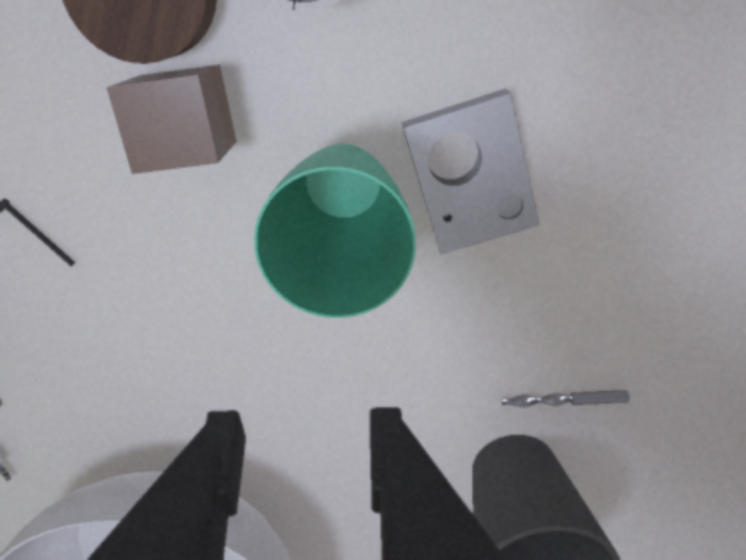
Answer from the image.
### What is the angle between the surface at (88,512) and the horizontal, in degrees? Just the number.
88

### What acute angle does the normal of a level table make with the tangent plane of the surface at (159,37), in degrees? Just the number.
90

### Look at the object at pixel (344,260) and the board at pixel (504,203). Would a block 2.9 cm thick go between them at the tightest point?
No.

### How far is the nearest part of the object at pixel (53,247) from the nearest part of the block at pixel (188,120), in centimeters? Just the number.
7.4

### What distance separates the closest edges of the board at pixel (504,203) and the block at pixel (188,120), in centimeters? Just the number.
7.7

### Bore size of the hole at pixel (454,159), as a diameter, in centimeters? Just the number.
2.5

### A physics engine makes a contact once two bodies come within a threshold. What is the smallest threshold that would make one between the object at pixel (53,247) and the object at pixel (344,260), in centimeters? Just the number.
12.1

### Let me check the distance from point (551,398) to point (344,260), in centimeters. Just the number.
15.4

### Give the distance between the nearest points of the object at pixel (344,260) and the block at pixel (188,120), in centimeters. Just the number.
2.8

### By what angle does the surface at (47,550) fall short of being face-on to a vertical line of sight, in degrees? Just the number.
54

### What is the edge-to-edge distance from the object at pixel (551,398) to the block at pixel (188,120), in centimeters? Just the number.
19.5

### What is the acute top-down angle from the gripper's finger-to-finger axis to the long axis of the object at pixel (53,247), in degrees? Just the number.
51

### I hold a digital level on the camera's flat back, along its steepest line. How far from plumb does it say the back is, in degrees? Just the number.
65

